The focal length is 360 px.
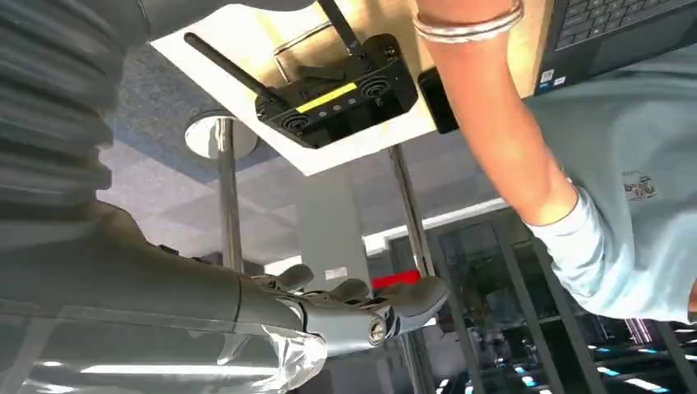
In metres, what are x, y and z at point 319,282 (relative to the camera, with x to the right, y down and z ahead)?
(-0.092, 0.254, 1.091)

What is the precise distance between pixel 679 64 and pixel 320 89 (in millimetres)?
572

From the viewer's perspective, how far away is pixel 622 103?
587 mm

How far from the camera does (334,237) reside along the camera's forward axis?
115.3cm

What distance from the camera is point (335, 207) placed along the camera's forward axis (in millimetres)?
1208

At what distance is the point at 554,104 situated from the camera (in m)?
0.642

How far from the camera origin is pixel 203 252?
330.6cm

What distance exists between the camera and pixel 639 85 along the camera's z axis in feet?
1.898

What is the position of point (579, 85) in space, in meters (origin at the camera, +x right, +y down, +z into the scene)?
(0.398, -0.198, 0.611)

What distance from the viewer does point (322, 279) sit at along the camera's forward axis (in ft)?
3.592

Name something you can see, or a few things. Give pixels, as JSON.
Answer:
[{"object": "black sensor", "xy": [337, 93]}]

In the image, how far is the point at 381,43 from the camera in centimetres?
39.4
